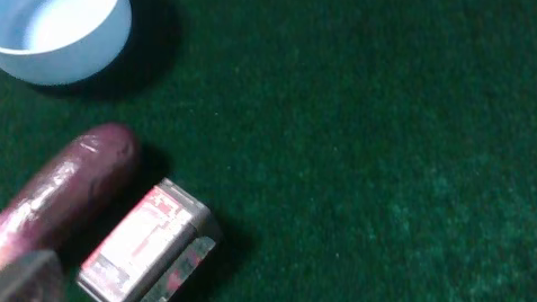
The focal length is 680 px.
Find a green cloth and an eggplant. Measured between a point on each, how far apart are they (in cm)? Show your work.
Green cloth: pixel (400, 74), depth ≈ 49.7 cm
Eggplant: pixel (95, 167), depth ≈ 42.4 cm
Offset across the image ≈ 21.0 cm
Depth offset = 49.7 - 42.4 = 7.3 cm
Total distance = √(offset across the image² + depth offset²) = √(21.0² + 7.3²) = 22.2 cm
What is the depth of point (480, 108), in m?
0.481
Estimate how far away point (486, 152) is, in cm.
46.4
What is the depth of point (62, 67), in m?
0.468
